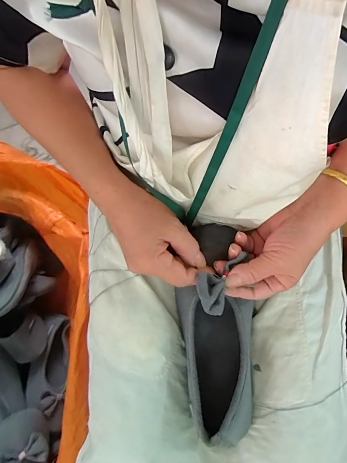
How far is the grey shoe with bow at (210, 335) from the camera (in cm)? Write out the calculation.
Endpoints: (203, 224), (234, 444)
Actual size ≈ 24.7 cm
Size in pixels = √((234 − 203)² + (444 − 224)²) = 222 px
Focal length ≈ 300 px
Distance from the camera = focal length × actual size ÷ size in pixels = 300 × 24.7 ÷ 222 = 33.4 cm
